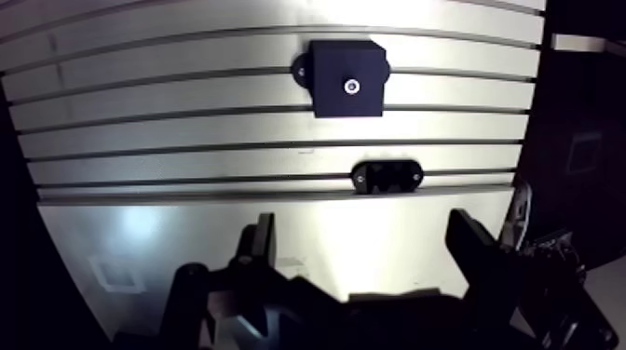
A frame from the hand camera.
Measured across, the dark oval holder at (387, 175) comes to 5 centimetres.
Relative to the camera, the table at (140, 121) sits at a depth of 44 centimetres.
The distance between the lens and the dark oval holder at (387, 175) is 48 centimetres.
